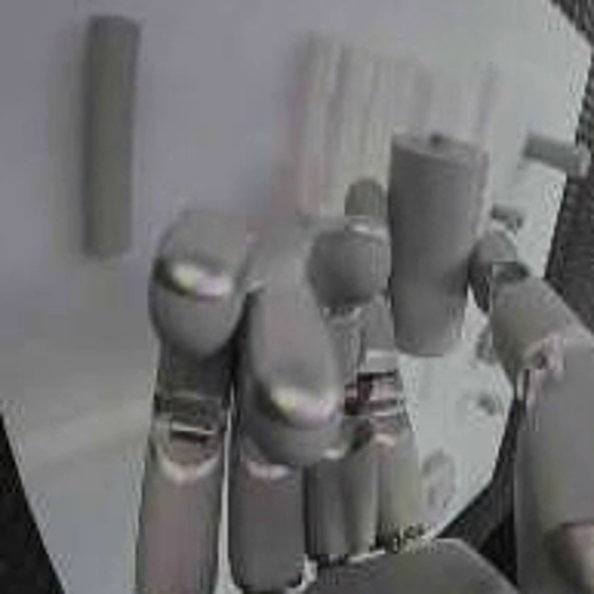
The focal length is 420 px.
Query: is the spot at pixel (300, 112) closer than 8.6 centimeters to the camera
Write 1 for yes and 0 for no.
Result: 0
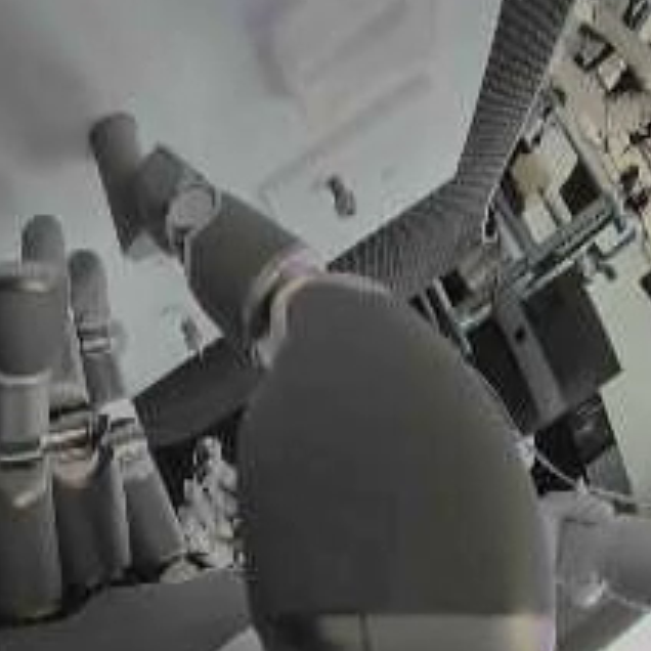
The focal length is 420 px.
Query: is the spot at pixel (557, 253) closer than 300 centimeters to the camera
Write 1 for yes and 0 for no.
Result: 1
